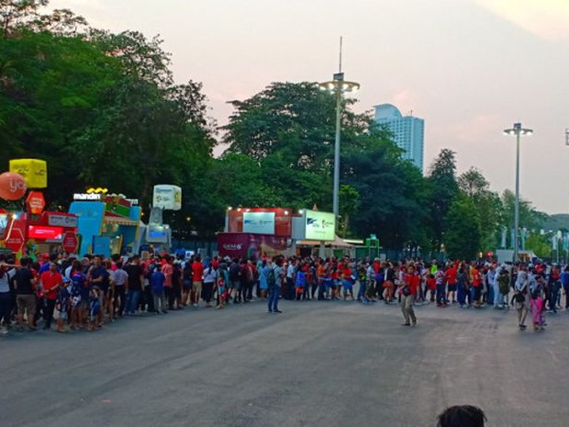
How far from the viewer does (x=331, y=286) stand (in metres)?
27.5

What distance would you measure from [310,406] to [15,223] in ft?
61.8

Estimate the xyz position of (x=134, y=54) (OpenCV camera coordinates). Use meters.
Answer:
(-11.54, -12.21, 50.24)

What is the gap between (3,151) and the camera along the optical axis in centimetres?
3551

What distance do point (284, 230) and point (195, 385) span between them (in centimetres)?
2810

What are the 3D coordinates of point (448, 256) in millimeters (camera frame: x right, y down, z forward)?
(18519, 4875, 73395)

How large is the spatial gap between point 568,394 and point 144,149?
3345 centimetres

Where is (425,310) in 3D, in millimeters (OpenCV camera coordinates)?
(4992, 3447, 23016)

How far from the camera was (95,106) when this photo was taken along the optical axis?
40.8m

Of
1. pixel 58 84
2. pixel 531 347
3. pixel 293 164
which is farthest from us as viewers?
pixel 293 164

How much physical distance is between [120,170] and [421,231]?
137ft

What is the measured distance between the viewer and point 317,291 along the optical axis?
28.8m

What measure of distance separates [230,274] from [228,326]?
20.9 feet

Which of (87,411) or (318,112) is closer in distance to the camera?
(87,411)

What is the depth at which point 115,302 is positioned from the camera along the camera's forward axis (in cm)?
1856

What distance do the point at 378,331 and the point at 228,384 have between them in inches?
297

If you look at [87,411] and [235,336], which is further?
[235,336]

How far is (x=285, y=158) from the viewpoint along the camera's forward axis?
64378 mm

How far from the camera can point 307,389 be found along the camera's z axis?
932 centimetres

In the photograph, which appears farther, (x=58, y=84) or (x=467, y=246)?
(x=467, y=246)

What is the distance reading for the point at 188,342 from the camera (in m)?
13.7

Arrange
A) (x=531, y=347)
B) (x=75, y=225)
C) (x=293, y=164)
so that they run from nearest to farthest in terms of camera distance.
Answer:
(x=531, y=347) < (x=75, y=225) < (x=293, y=164)

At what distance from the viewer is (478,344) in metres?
14.5
